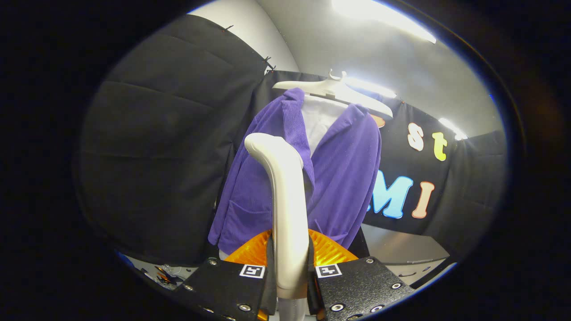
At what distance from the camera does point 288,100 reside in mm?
344

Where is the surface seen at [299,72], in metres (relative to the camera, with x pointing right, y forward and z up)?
(0.085, 1.059, 0.964)

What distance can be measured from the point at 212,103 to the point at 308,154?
80.6cm

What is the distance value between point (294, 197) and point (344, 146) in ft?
0.792

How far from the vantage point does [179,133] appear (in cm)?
61.5

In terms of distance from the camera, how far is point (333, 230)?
0.304m

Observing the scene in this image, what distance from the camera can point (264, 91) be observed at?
1065mm

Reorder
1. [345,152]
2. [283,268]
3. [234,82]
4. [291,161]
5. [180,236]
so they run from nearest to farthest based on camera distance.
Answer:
[283,268] < [291,161] < [345,152] < [180,236] < [234,82]

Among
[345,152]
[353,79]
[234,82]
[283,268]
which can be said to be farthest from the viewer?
[353,79]

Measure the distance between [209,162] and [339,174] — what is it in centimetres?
78.3

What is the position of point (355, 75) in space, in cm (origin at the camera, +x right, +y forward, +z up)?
(132.4, 217.9, 210.2)

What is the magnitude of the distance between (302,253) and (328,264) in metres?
0.025

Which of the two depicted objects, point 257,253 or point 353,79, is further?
point 353,79

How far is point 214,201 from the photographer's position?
2.715ft

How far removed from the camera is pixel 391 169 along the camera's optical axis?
0.758 meters

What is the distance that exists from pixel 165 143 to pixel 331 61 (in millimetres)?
3002

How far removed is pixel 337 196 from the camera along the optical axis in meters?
0.309

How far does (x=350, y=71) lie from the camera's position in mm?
2103

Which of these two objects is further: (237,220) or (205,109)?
(205,109)

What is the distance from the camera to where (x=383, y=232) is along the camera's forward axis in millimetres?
473

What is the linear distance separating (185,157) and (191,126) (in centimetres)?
20.6

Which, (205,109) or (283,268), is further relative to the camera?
(205,109)

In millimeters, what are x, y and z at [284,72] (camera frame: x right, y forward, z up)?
(-54, 1107, 1021)
